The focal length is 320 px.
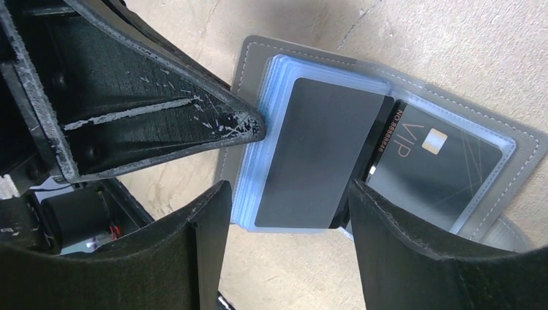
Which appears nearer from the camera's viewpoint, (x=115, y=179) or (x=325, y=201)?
(x=325, y=201)

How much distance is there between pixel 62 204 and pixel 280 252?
27.6 cm

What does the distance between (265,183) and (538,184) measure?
0.124m

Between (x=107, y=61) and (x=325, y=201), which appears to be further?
(x=325, y=201)

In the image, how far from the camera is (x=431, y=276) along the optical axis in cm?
5.9

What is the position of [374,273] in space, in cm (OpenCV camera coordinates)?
(3.3, 3.9, 10.2)

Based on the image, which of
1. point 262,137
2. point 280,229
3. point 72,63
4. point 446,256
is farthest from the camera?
point 280,229

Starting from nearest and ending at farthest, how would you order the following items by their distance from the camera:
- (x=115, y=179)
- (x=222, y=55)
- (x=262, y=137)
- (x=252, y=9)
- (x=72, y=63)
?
(x=72, y=63), (x=262, y=137), (x=252, y=9), (x=222, y=55), (x=115, y=179)

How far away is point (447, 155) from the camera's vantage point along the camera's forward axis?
0.151 meters

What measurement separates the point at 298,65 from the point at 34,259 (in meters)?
0.115

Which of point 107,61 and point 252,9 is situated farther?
point 252,9

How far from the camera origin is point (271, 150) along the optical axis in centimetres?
15.1

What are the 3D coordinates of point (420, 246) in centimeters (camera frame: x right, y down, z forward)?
(3.4, 2.1, 7.1)

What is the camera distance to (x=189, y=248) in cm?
8.9

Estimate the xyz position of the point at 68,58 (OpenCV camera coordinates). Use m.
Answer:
(-0.075, -0.036, 0.120)

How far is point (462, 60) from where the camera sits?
142 mm

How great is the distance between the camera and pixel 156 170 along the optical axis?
34.2 cm

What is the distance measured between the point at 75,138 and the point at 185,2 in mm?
176

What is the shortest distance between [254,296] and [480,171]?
21.4 cm

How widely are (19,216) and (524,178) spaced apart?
42.1cm

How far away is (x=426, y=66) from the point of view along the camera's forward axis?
0.152 m

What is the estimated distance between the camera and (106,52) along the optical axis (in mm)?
122

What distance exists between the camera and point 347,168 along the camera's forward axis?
0.172 m
